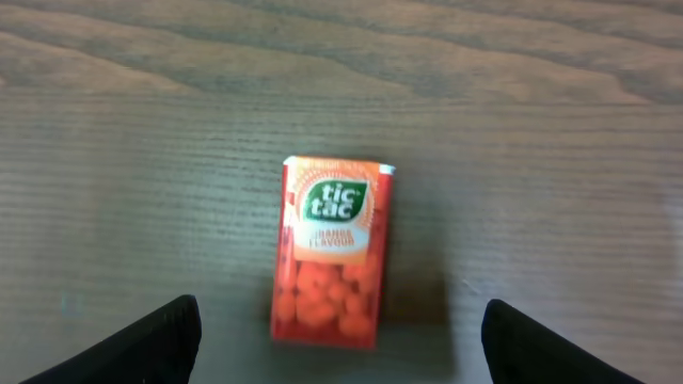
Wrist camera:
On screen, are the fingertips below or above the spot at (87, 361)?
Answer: Above
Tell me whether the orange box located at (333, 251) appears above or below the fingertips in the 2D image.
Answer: Above
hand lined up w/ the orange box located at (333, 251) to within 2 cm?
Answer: Yes
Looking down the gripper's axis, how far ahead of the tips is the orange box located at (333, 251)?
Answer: 2.0 cm
